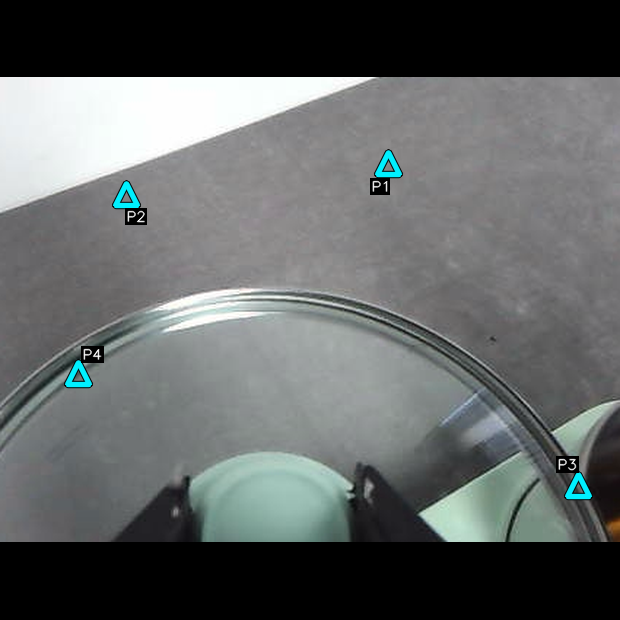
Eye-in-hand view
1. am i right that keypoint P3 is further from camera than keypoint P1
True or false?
False.
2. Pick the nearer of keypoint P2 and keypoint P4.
Keypoint P4.
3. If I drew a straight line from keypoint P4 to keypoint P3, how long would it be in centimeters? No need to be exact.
About 12 centimetres.
